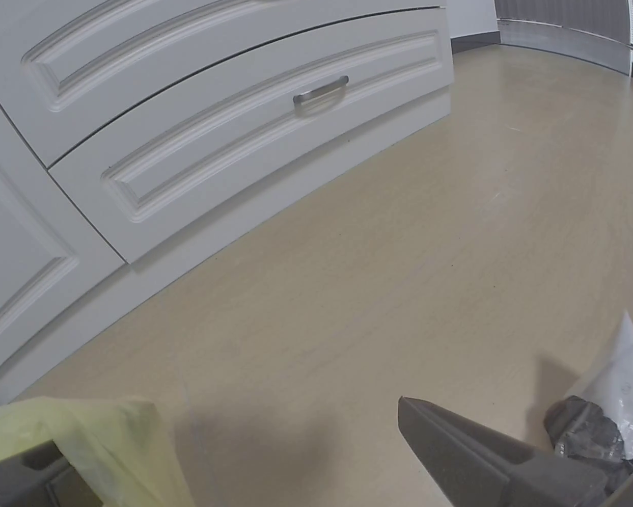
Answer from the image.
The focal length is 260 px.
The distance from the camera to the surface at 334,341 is 27.6 centimetres.
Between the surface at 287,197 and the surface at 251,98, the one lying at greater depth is the surface at 287,197.
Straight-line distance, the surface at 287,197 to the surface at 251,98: 18.0 centimetres.
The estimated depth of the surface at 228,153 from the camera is 35.9 centimetres.
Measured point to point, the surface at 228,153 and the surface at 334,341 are 29.3 centimetres apart.
